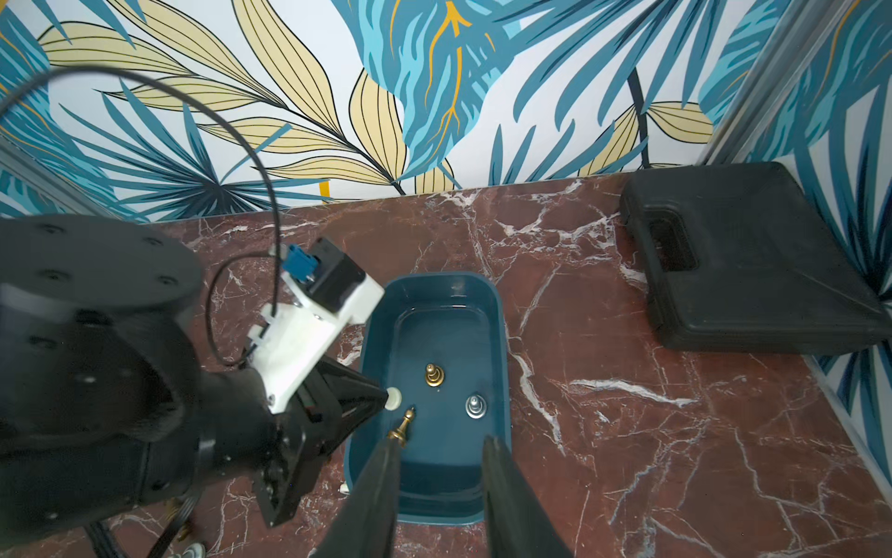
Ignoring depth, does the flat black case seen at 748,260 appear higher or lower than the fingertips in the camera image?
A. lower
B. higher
B
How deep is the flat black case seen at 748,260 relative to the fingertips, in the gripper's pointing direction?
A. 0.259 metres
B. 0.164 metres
A
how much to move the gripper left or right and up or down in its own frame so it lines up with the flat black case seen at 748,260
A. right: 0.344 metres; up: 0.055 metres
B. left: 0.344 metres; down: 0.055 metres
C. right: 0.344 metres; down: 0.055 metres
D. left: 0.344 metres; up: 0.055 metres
C
